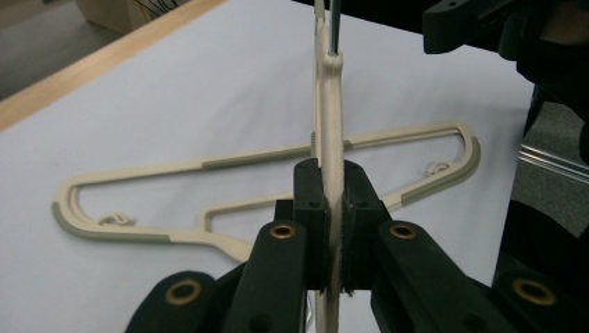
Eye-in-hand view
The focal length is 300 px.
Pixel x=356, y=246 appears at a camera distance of 75 millimetres.
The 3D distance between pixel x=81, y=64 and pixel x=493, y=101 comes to 577 millimetres.
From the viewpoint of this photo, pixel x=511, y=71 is 397 millimetres away.
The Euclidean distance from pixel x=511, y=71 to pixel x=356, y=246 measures 447 millimetres.
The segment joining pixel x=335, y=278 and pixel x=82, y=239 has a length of 261 millimetres.
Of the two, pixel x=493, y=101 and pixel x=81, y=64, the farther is pixel x=81, y=64.
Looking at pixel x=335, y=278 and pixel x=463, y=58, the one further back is pixel x=463, y=58.
